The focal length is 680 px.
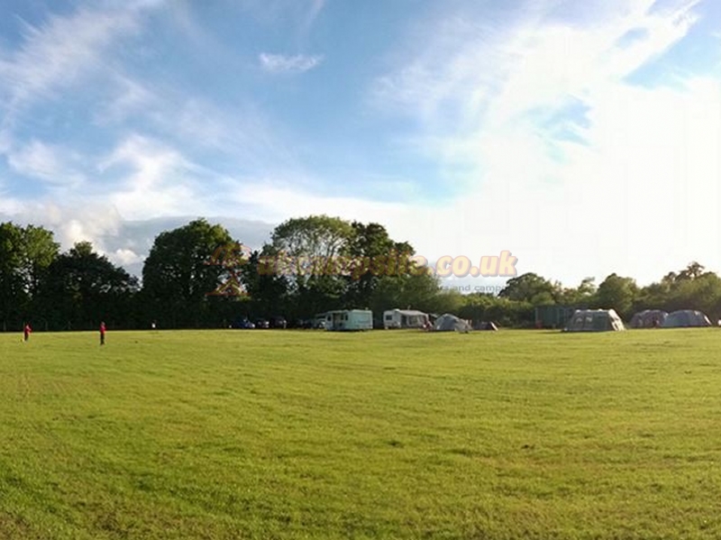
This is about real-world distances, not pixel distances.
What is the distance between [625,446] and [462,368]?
35.3 ft

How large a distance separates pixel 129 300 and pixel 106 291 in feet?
10.2

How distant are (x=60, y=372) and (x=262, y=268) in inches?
2401

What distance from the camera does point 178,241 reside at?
7619 centimetres

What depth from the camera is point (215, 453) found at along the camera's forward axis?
8.55m

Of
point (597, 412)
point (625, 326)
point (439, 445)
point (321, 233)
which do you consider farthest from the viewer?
point (321, 233)

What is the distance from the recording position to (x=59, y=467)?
8.01m

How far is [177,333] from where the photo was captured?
173ft

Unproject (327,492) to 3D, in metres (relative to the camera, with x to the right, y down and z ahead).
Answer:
(-0.33, 2.25, 6.88)

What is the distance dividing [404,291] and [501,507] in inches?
2821

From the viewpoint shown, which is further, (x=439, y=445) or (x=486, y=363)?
(x=486, y=363)

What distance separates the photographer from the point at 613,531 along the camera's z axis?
5.69 meters

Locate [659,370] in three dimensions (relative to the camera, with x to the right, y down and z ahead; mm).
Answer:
(7742, 2592, 17672)

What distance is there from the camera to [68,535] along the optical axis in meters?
5.94

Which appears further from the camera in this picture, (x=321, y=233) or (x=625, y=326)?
(x=321, y=233)

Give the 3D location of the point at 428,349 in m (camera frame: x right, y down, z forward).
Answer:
(2.93, 3.41, 29.33)

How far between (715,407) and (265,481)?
7759mm

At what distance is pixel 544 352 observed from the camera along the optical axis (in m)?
26.2

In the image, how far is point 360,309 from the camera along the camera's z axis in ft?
254

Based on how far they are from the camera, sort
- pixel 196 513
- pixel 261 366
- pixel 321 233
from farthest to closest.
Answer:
pixel 321 233 → pixel 261 366 → pixel 196 513

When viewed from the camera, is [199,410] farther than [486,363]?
No

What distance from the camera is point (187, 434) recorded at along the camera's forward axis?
384 inches

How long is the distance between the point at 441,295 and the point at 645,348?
5163 centimetres
